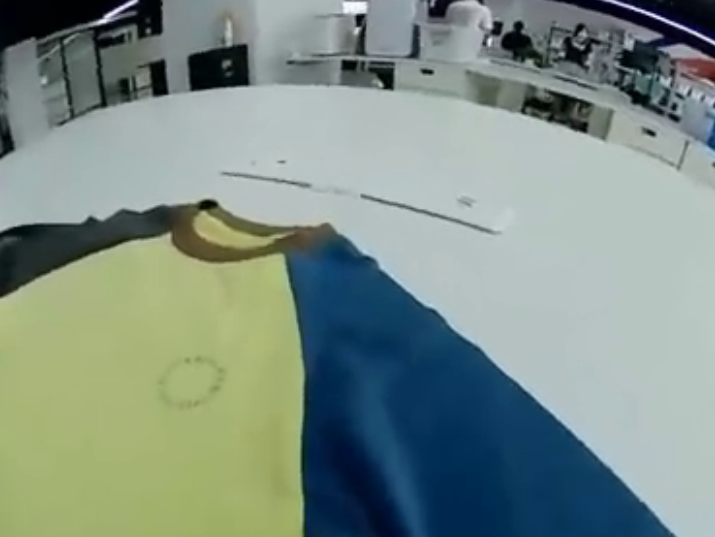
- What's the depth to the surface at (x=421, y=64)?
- 78.4 inches
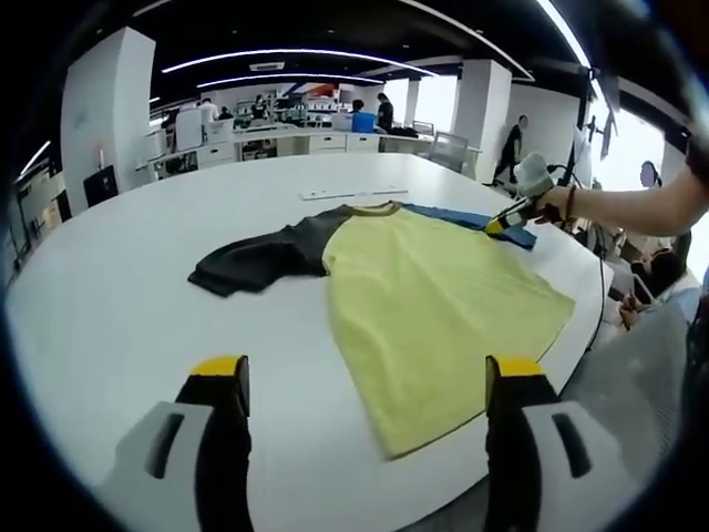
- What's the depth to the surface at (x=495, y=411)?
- 2.7 inches
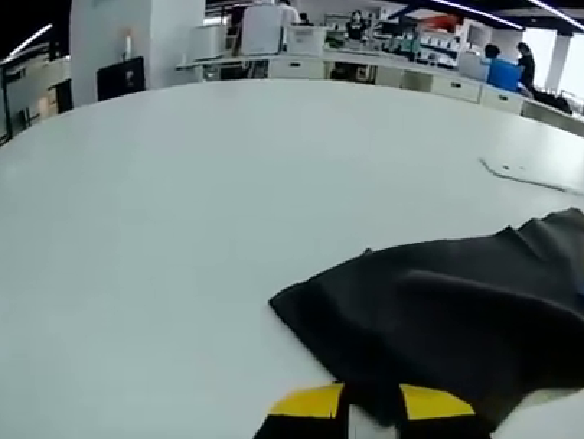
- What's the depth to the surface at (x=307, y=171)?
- 11.7 inches
